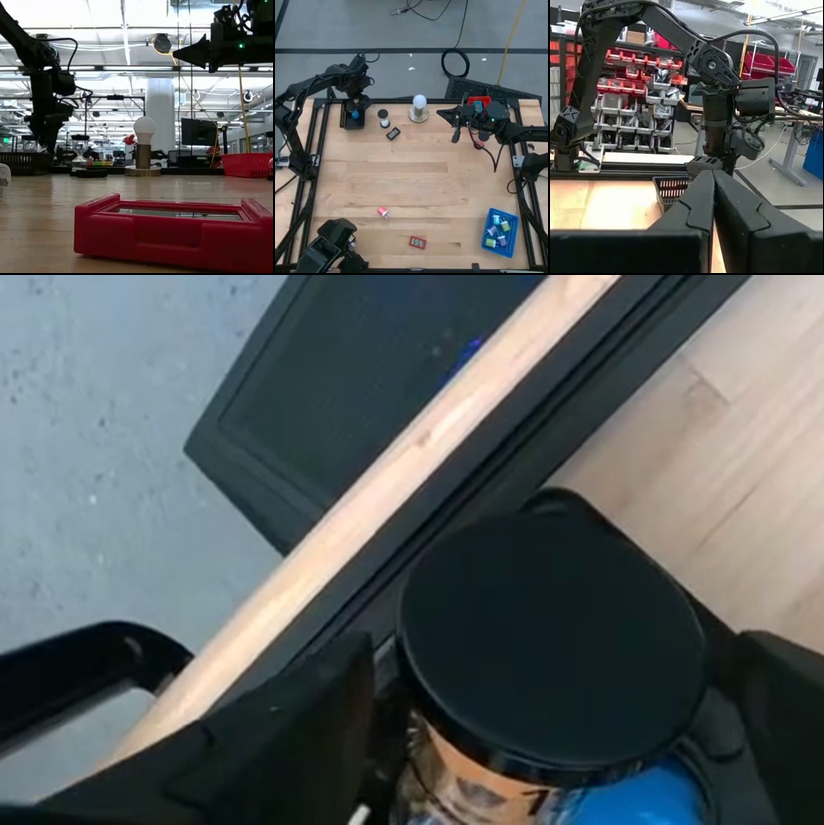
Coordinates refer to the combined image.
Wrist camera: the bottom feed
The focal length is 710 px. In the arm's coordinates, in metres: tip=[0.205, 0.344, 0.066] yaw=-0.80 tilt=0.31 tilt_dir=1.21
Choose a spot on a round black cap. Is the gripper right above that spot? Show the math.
Round black cap: pixel (543, 645)
Going straight down, the gripper lands at: (550, 655)
Gap right in the picture ≈ 0.000 m
Gap up in the picture ≈ 0.004 m
Picture right, in the arm's axes = (cos(yaw), sin(yaw)) = (cos(-0.80), sin(-0.80)) = (0.697, -0.717)
Picture up, in the arm's axes = (-sin(yaw), cos(yaw)) = (0.717, 0.697)
Move = gap right × picture right + gap up × picture up = 0.000 × (0.697, -0.717) + 0.004 × (0.717, 0.697) = (0.003, 0.003) m
New position = tip + move = (0.205, 0.344) + (0.003, 0.003) = (0.208, 0.347) m
Distance to move = √(0.003² + 0.003²) = 0.004 m
Lined up (within 0.02 m)? 0.004 < 0.02, so yes
